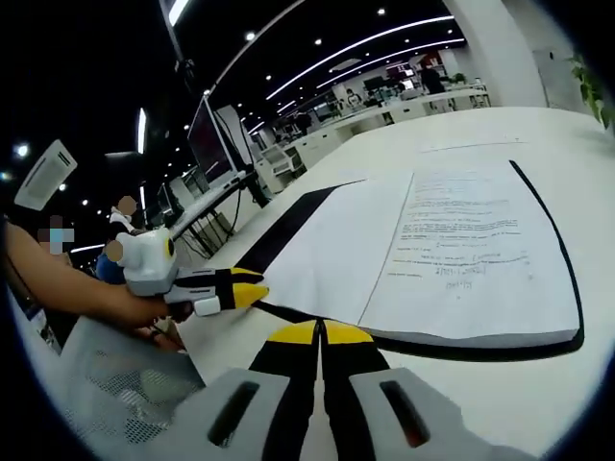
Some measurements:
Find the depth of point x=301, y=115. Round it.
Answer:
Around 464cm.
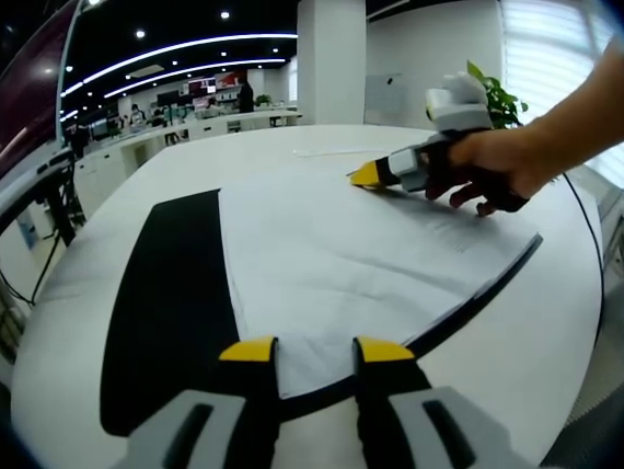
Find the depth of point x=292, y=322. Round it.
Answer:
Around 13cm.
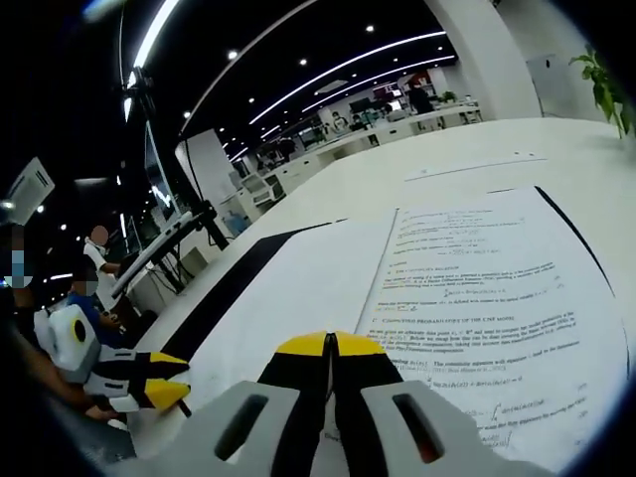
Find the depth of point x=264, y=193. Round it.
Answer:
Around 309cm.
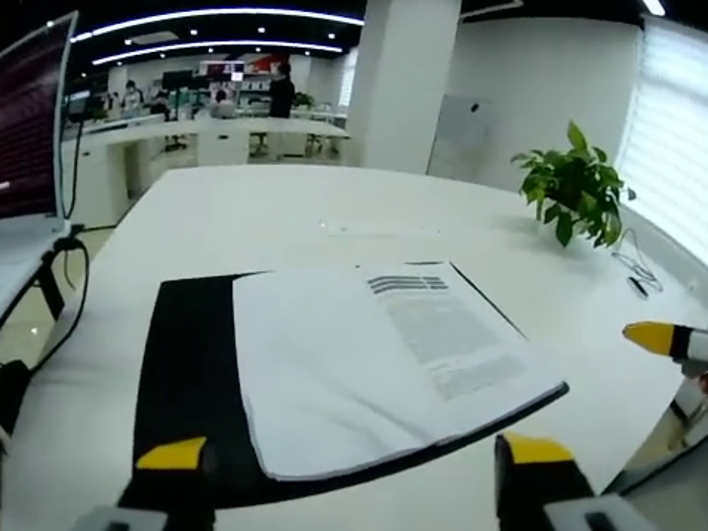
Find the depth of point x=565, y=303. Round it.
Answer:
Around 51cm.
